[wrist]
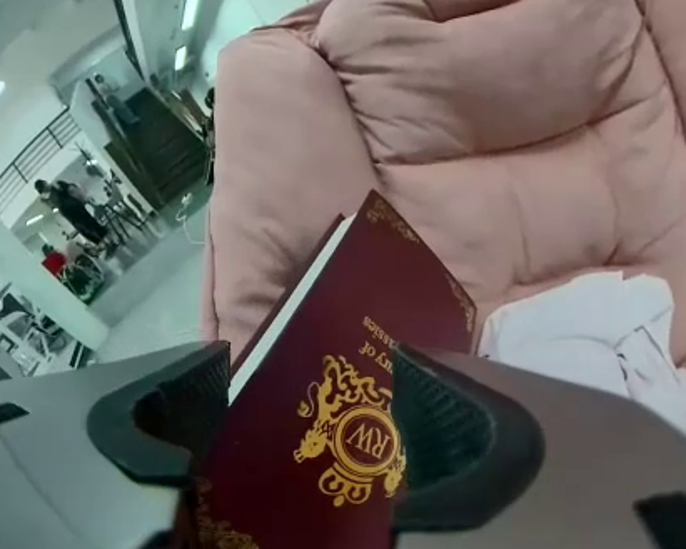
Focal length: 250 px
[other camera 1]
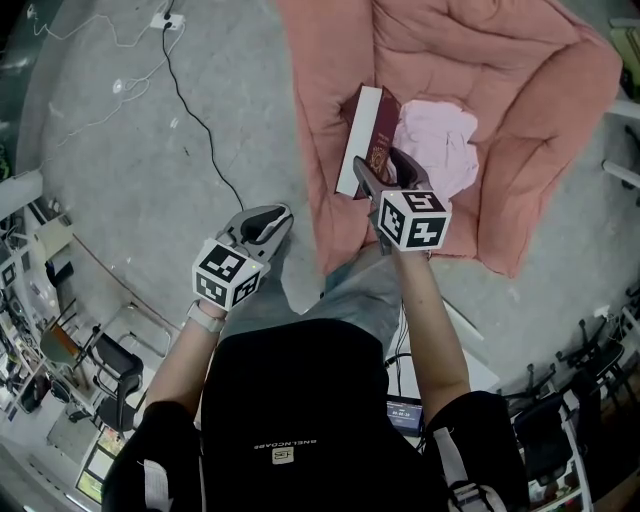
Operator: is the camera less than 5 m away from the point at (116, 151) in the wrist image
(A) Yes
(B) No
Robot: A
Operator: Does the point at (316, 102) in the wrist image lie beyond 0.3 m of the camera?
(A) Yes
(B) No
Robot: B
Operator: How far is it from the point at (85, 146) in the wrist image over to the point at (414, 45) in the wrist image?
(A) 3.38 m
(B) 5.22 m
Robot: B
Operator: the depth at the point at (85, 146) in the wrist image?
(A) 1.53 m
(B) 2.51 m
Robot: B
